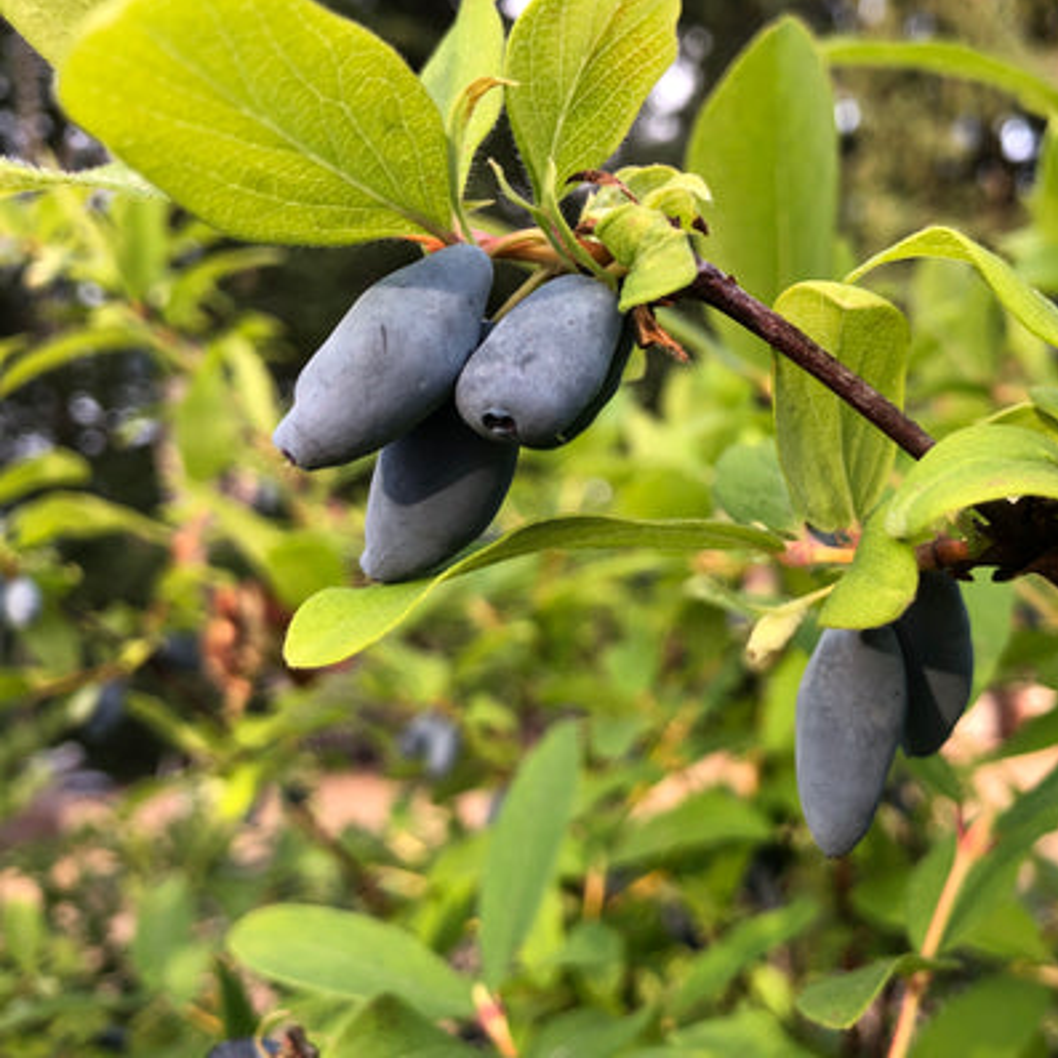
Input: The green leaf @ (393, 603) is how far from the camera? Give it in m.
Output: Approx. 0.143 m.
Input: The spot at (880, 337) farther than the spot at (275, 1) by? Give it in m.
Output: Approx. 0.030 m.
Input: From this vantage point, how far off is the spot at (457, 449)? Give it in m.
Output: Approx. 0.144 m.
Input: Guess how far the spot at (534, 83) is from the lens. Give it in m.
Output: Approx. 0.140 m.
Input: What is the true 3D distance from the spot at (880, 337) to the green leaf @ (393, 603)? Give it in m.
Output: Approx. 0.052 m.
Input: Compute the norm of the vector from the spot at (457, 449) to the spot at (275, 1). Give it in m.
Output: Approx. 0.042 m.
